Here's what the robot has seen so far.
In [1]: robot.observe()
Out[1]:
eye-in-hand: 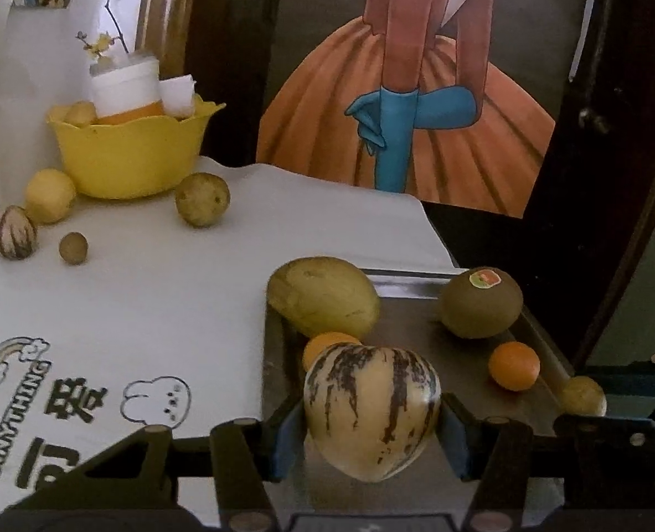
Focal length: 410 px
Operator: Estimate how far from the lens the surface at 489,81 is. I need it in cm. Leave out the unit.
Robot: 71.2
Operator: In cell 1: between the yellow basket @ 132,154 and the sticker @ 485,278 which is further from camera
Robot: yellow basket
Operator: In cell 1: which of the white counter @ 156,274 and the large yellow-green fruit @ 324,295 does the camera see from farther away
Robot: white counter
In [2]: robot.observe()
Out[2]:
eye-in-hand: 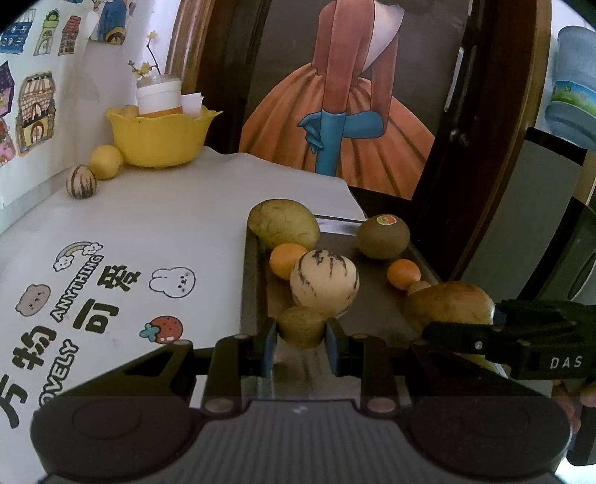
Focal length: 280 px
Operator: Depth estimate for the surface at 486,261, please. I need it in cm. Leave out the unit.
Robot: 68.5
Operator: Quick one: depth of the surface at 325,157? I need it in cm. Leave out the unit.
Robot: 79.7
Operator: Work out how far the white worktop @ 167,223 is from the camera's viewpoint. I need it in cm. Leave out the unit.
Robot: 28.4
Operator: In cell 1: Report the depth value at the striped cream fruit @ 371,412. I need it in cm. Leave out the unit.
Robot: 12.5
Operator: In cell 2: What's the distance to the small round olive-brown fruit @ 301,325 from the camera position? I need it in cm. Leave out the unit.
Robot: 13.8
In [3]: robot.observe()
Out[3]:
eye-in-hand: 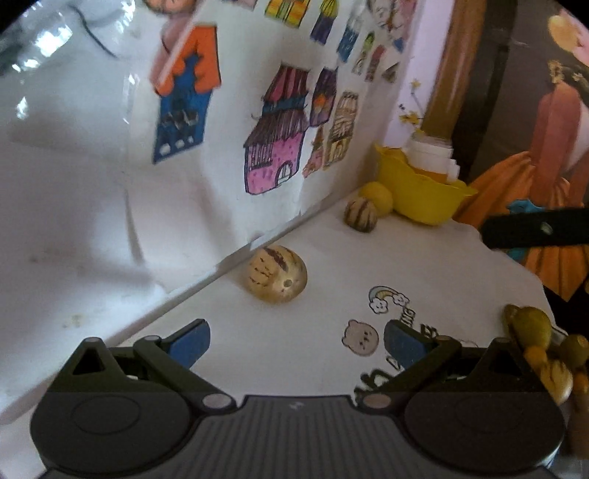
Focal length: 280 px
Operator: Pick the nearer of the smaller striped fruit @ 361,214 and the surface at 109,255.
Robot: surface at 109,255
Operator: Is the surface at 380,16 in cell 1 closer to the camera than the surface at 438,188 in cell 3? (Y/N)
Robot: N
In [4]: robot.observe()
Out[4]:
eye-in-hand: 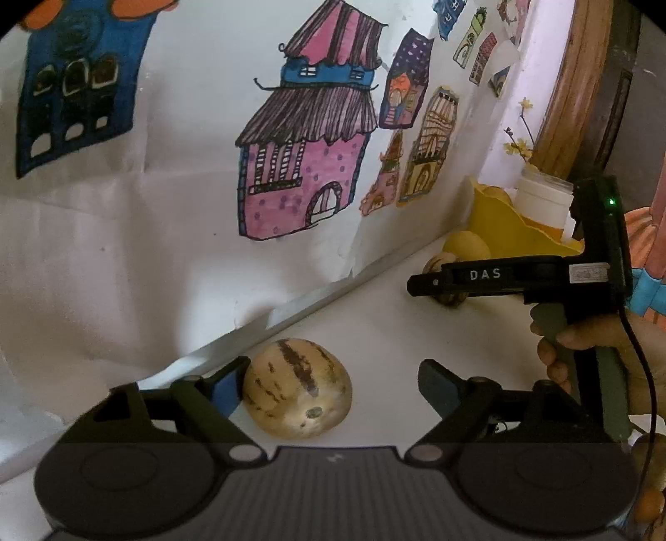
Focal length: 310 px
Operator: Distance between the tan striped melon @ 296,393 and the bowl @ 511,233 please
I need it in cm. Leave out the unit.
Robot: 31.5
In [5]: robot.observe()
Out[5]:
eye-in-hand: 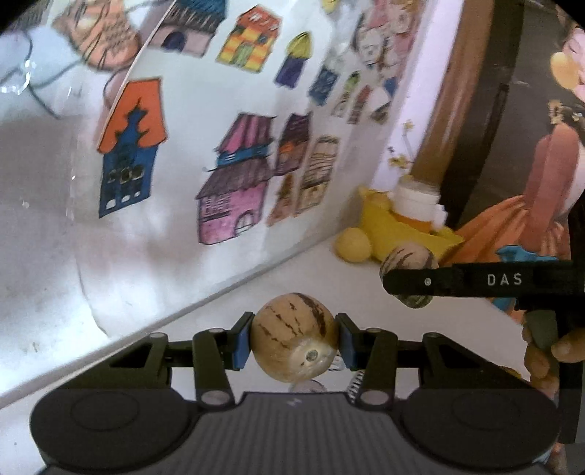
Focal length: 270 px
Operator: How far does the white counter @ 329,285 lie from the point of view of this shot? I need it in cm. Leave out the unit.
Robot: 37.0
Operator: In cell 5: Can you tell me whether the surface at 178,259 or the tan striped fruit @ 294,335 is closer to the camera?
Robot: tan striped fruit @ 294,335
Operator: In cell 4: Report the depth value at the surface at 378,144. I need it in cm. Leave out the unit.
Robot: 15.7
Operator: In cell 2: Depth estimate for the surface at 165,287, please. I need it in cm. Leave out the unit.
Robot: 20.4
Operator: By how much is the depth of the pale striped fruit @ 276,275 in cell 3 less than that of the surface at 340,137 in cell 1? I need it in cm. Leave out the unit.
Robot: 56.0
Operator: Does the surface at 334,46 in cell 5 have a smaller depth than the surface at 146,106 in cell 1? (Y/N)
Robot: Y
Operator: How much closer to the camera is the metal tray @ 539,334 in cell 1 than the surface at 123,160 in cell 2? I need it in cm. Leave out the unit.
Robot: 10.6
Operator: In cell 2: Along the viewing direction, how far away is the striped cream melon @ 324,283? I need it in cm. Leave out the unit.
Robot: 19.0
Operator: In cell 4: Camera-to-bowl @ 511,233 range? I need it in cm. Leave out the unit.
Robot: 31.5
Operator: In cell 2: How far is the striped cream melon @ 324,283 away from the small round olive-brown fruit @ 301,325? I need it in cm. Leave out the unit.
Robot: 5.7
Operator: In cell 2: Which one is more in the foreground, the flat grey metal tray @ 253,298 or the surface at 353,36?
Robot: flat grey metal tray @ 253,298
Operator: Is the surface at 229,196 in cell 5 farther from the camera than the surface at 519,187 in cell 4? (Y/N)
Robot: N
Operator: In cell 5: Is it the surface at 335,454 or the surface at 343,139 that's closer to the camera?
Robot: surface at 335,454
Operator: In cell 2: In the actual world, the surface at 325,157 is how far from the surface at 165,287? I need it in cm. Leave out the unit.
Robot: 70.2
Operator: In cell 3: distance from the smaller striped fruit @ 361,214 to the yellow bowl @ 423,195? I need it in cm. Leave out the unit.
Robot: 13.6
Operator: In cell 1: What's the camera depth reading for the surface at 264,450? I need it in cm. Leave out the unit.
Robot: 10.1
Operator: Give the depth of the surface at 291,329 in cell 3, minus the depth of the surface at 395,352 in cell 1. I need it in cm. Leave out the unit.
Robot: 7.6
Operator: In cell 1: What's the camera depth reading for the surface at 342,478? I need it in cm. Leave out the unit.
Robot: 17.7
